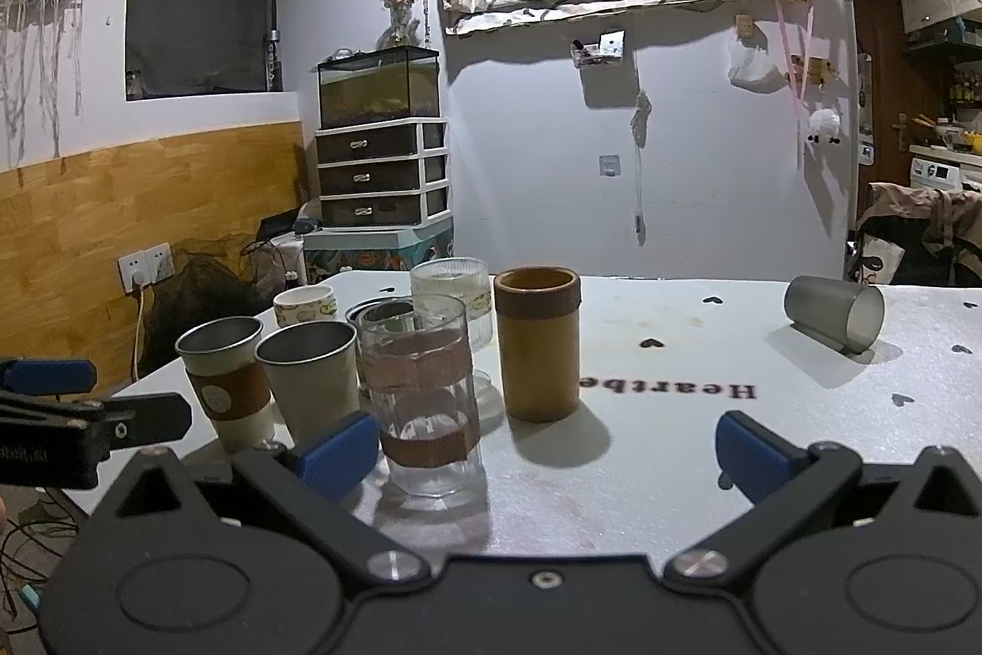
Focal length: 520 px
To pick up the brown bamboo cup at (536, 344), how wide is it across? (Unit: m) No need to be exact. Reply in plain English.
The real-world width of the brown bamboo cup at (536, 344) is close to 0.07 m.

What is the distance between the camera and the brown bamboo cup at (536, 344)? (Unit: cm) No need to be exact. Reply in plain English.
From the viewpoint of this photo, the brown bamboo cup at (536, 344) is 42 cm away.

